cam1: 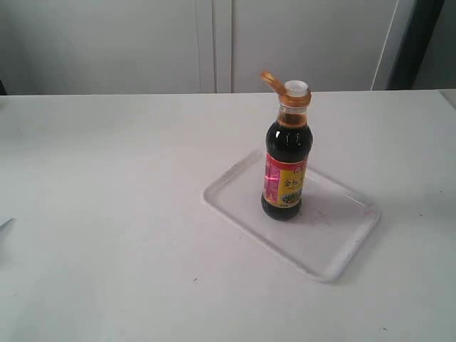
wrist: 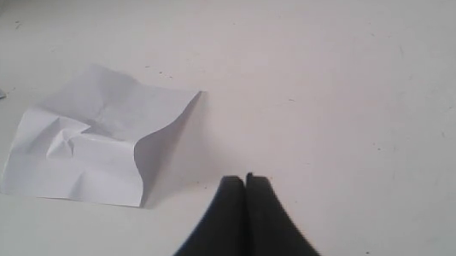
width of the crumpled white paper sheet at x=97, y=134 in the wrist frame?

About 10.9 cm

